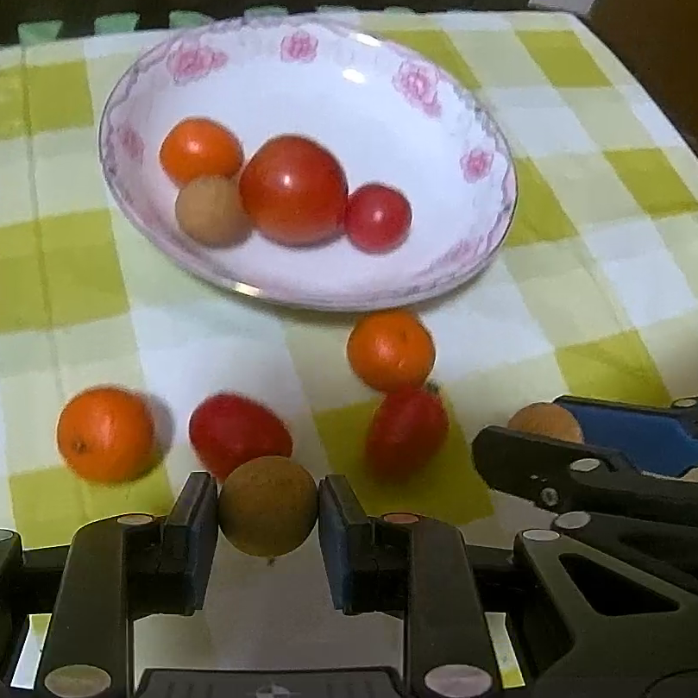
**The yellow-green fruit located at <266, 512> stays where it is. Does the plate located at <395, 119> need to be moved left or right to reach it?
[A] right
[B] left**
[B] left

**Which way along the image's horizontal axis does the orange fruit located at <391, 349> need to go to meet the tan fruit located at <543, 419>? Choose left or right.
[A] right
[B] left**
[A] right

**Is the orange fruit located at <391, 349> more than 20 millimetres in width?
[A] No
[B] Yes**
[B] Yes

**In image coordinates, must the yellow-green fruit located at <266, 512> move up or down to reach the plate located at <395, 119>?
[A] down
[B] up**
[B] up

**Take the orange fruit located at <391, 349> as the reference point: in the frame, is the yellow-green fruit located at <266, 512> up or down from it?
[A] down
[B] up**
[A] down

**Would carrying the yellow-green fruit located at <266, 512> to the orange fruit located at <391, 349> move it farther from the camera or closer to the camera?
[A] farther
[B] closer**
[A] farther

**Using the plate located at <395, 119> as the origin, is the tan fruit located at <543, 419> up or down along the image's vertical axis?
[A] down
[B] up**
[A] down

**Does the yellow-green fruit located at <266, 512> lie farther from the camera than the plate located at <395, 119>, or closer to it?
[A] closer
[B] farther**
[A] closer

